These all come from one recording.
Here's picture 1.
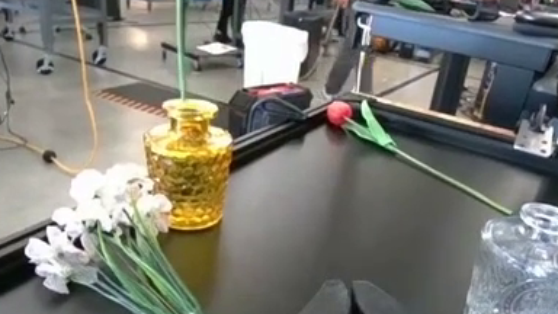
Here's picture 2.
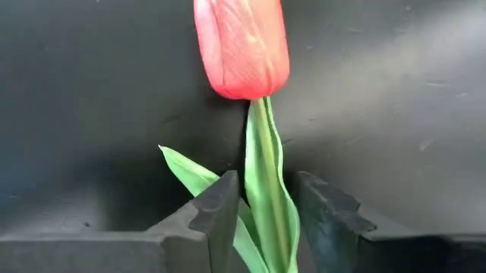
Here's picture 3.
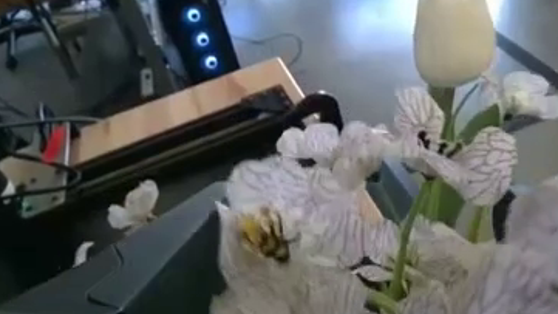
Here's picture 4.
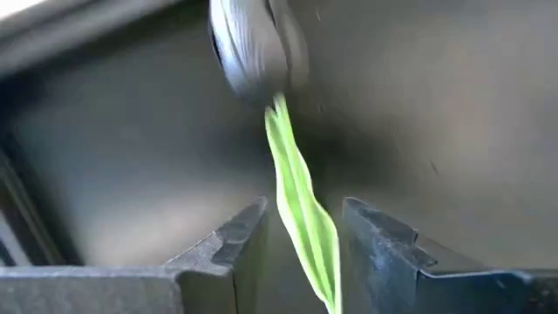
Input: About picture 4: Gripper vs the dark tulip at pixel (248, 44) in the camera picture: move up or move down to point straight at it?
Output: Up.
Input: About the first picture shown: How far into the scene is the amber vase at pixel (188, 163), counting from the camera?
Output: 376 millimetres.
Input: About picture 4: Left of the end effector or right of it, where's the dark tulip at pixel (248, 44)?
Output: Left.
